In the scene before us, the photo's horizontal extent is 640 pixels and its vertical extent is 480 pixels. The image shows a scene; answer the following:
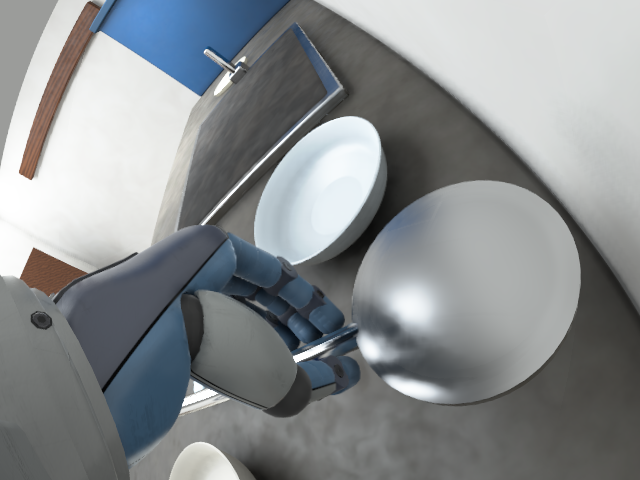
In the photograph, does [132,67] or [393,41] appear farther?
[132,67]

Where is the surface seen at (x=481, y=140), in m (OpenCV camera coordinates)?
(0.148, -0.091, 0.271)

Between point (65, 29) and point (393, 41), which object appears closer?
point (393, 41)

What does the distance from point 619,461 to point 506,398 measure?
0.296 feet

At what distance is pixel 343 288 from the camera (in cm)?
31.6

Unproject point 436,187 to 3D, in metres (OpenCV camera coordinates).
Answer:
(0.106, -0.048, 0.288)

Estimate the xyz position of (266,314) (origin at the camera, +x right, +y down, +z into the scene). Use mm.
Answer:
(-27, 38, 166)

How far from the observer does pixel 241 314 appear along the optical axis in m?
0.082

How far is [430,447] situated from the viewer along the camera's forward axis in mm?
191

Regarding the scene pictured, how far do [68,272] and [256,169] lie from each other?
120.39 inches

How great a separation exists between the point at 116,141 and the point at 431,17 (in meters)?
3.106

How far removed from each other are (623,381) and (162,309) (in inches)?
9.00

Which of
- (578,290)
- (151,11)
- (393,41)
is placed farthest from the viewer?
(151,11)

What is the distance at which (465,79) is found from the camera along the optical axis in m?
0.229

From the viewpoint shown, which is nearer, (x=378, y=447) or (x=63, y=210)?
(x=378, y=447)

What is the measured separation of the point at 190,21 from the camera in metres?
1.269

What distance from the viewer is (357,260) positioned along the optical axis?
31.9 cm

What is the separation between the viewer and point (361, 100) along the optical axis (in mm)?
441

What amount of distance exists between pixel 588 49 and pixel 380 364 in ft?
0.433

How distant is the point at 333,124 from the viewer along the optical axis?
0.369m

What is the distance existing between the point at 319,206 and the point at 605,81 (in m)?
0.334

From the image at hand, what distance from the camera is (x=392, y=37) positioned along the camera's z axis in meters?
0.372

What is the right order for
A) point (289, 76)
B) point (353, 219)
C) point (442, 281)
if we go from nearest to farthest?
point (442, 281)
point (353, 219)
point (289, 76)
